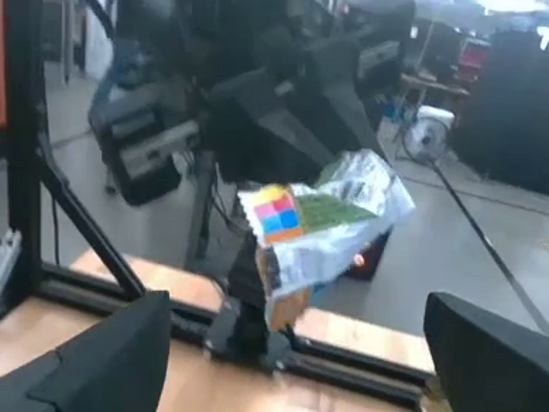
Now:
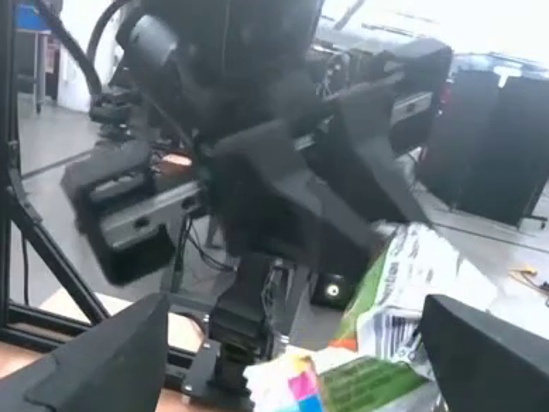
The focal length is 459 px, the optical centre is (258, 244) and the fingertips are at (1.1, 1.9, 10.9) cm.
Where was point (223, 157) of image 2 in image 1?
[217, 99]
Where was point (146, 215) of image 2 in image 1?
[157, 147]
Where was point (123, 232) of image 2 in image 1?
[139, 161]
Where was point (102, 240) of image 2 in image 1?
[122, 169]
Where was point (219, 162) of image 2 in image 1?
[214, 103]
